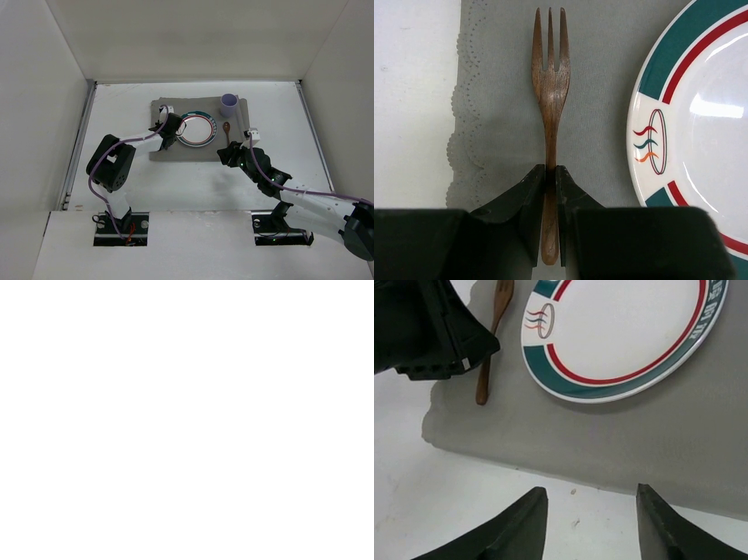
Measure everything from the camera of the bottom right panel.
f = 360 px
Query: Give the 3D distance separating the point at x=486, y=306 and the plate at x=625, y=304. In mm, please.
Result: Going straight from the point at x=486, y=306 to the plate at x=625, y=304 covers 184 millimetres.
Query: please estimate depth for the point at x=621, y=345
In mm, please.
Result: Relative to the camera, the point at x=621, y=345 sits at a depth of 315 millimetres.
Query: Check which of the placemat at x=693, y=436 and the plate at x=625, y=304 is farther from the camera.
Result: Measured from the camera, the farther of the placemat at x=693, y=436 and the plate at x=625, y=304 is the plate.
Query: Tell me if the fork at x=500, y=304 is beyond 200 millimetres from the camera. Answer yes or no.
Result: Yes.
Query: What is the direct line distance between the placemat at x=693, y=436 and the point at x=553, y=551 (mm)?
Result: The distance of the placemat at x=693, y=436 from the point at x=553, y=551 is about 150 millimetres.
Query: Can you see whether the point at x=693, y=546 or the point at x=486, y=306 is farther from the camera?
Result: Of the point at x=693, y=546 and the point at x=486, y=306, the one sitting further away is the point at x=486, y=306.
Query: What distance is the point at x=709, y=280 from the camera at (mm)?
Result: From the look of it, the point at x=709, y=280 is 278 millimetres from the camera.
